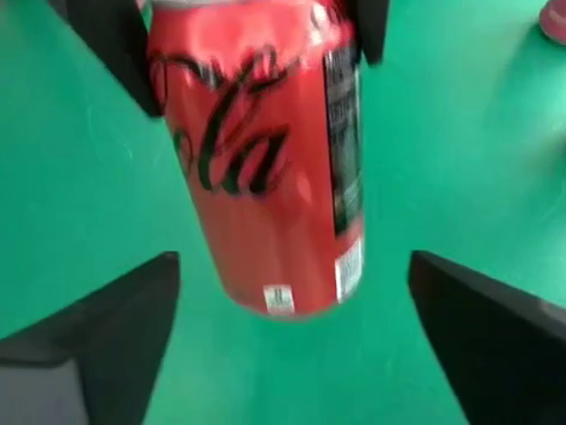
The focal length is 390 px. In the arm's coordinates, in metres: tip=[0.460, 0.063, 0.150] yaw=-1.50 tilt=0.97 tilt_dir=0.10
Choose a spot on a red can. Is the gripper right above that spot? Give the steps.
Red can: pixel (263, 159)
Spot straight below the gripper: (294, 381)
Gap right in the image ≈ -0.011 m
Gap up in the image ≈ 0.024 m
Image right, in the arm's axes = (cos(yaw), sin(yaw)) = (cos(-1.50), sin(-1.50)) = (0.071, -0.997)
Image up, in the arm's axes = (-sin(yaw), cos(yaw)) = (0.997, 0.071)
Move = gap right * image right + gap up * image up = -0.011 * (0.071, -0.997) + 0.024 * (0.997, 0.071) = (0.023, 0.013) m
Target = tip + move = (0.460, 0.063) + (0.023, 0.013) = (0.483, 0.076) m
Length of the move = sqrt(0.023^2 + 0.013^2) = 0.026 m
Lined up (within 0.02 m)? 0.026 >= 0.02, so no
